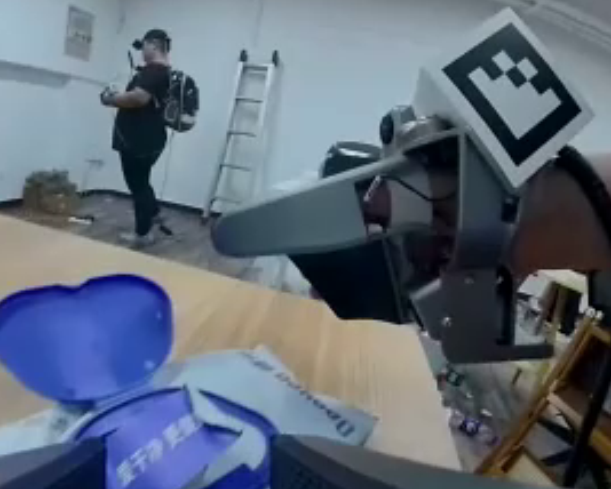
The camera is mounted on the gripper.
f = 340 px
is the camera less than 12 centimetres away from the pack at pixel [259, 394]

no

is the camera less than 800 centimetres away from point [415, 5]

yes

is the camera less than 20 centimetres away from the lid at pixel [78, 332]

yes

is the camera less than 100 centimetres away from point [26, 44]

no

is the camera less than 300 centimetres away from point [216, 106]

no

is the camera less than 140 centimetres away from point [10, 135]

no

